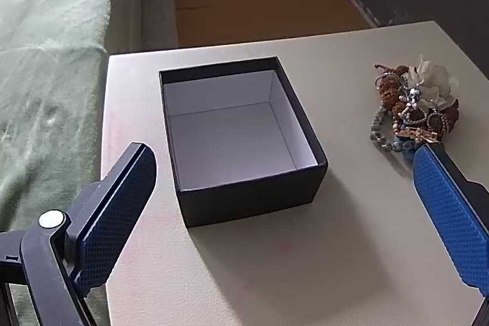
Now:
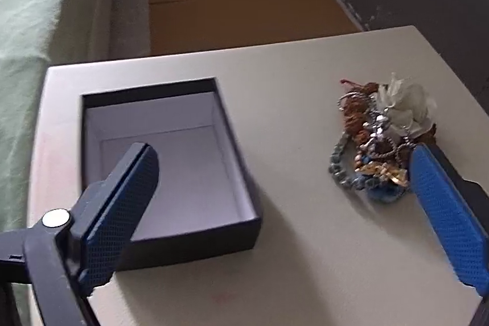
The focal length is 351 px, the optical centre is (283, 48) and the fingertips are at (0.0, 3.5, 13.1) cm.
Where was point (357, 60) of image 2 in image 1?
[387, 48]
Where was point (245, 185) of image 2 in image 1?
[306, 140]
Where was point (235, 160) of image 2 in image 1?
[297, 121]
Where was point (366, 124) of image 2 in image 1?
[400, 97]
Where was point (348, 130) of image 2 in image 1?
[384, 104]
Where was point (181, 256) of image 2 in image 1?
[247, 209]
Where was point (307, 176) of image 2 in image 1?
[351, 142]
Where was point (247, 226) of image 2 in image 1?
[313, 172]
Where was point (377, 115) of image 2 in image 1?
[410, 90]
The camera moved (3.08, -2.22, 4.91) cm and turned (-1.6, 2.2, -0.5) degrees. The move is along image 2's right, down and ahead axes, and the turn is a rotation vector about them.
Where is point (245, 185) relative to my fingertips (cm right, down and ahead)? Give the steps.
Match in image 1: (306, 140)
Lens distortion: too large to triangulate
Estimated depth: about 19.3 cm
Right of the camera: about -2.2 cm
Down from the camera: about 8.0 cm
Offset = (right, down, depth) - fingertips = (-2.2, 8.0, 19.3) - (0.0, 3.5, 13.1) = (-2.2, 4.5, 6.2) cm
If I closed now, would that point be between the fingertips? no
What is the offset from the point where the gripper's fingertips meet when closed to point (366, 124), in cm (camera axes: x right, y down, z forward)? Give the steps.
Match in image 1: (400, 97)
Lens distortion: small
Corrected for the turn = (400, 97) rotated by (1.6, -2.2, 0.5) degrees = (384, 87)
Parallax in y = 87 - 124 = -37 px
Pixels from centre = 87 - 48 = 39 px
Depth = (focal length * move down - pixels from centre * move ahead) / parallax = (351 * (-2.22) - 39 * 4.91) / (-37) = (-779.22 - 191.49) / (-37) = -970.71 / (-37) = 26.2 cm
Right of the camera: about 6.4 cm
Down from the camera: about 5.9 cm
Offset = (right, down, depth) - fingertips = (6.4, 5.9, 26.2) - (0.0, 3.5, 13.1) = (6.4, 2.4, 13.1) cm
If I closed now, would that point be between the fingertips? no
